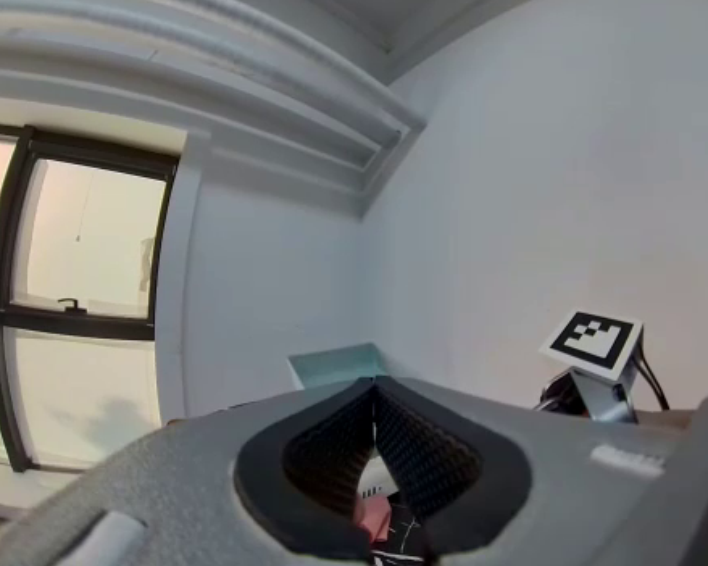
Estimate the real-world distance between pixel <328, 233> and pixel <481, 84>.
I'd say 113.8 centimeters.

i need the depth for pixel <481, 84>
Maybe 85.3 centimeters.

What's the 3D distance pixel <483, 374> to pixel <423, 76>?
roughly 167.6 centimeters

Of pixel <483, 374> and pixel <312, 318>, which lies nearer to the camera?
Pixel <483, 374>.

